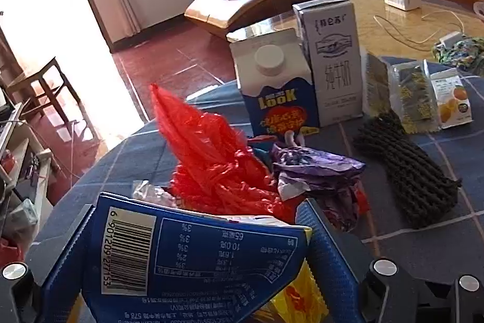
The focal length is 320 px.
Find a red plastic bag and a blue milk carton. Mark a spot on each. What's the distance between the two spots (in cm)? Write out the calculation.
Red plastic bag: at (218, 177), depth ≈ 20.8 cm
Blue milk carton: at (270, 63), depth ≈ 29.3 cm
Gap across the image ≈ 10.6 cm
Depth gap = 29.3 - 20.8 = 8.5 cm
Distance = √(gap across the image² + depth gap²) = √(10.6² + 8.5²) = 13.6 cm
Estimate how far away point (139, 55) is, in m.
3.091
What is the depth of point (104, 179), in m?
0.369
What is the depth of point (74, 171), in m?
1.670
